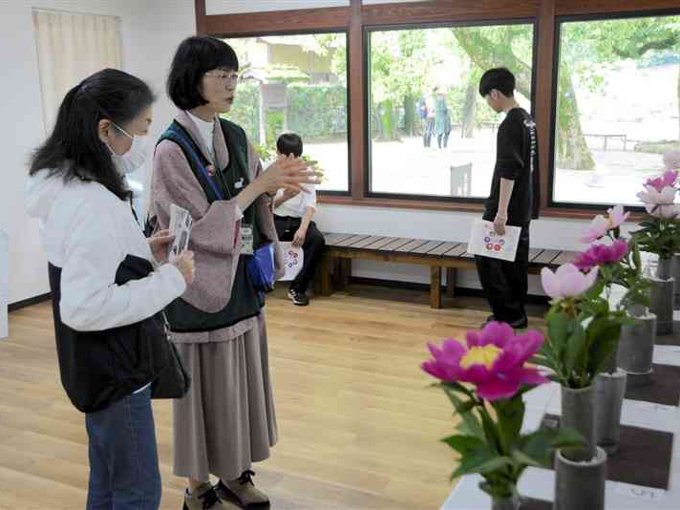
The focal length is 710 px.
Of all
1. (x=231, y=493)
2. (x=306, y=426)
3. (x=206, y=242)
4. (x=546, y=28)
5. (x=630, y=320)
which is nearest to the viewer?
(x=630, y=320)

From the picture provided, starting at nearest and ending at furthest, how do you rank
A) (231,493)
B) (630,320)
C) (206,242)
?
(630,320) < (206,242) < (231,493)

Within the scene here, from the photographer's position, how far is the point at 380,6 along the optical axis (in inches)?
194

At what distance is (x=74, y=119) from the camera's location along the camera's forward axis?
1.57 m

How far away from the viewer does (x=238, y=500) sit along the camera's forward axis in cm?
244

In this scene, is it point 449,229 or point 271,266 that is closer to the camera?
point 271,266

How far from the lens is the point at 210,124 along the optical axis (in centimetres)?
215

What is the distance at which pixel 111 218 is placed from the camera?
1.52 meters

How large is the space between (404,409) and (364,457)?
19.3 inches

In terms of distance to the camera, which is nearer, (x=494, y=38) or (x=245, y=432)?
(x=245, y=432)

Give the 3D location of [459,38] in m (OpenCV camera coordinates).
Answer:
(0.81, -1.46, 4.79)

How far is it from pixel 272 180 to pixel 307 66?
349cm

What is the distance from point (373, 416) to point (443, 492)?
0.68 m

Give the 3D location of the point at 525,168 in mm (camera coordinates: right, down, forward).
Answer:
(1020, -475, 3903)

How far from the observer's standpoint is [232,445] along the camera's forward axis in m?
2.25

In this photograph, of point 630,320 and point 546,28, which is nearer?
point 630,320

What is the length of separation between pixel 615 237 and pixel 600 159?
3.14 m

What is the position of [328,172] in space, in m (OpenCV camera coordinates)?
(-0.09, -0.63, 5.44)

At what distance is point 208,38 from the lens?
206cm

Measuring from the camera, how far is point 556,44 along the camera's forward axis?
176 inches

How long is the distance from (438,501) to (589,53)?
313cm

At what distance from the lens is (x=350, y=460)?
2.77 metres

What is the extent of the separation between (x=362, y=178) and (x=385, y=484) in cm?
300
